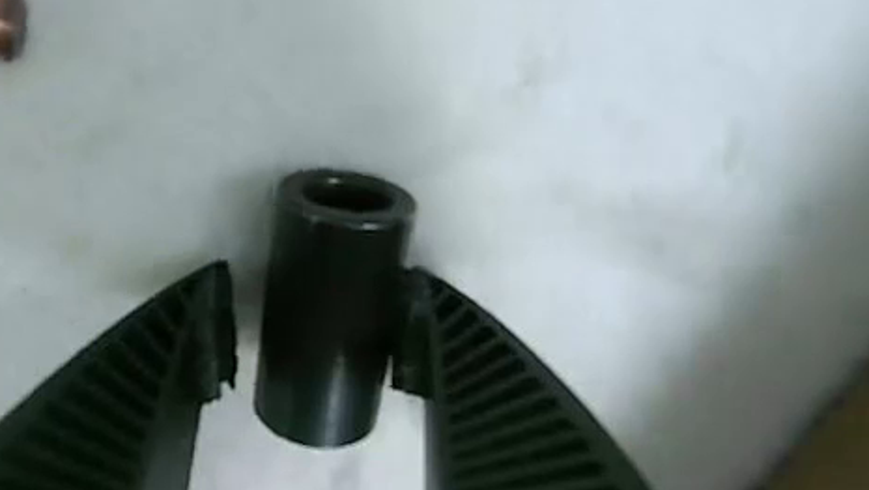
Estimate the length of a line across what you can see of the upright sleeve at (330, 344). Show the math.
Real size ~ 4.3 cm
Endpoints: (320, 448), (347, 171)
Size in pixels = sqrt((347 - 320)**2 + (448 - 171)**2) = 278 px
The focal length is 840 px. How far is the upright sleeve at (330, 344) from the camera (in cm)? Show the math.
Distance from the camera = focal length * real size / size in pixels = 840 * 4.3 / 278 = 13.0 cm
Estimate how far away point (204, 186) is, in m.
0.134
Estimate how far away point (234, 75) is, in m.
0.127
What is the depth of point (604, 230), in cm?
13.9
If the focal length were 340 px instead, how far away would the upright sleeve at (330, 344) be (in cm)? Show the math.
Distance from the camera = focal length * real size / size in pixels = 340 * 4.3 / 278 = 5.3 cm
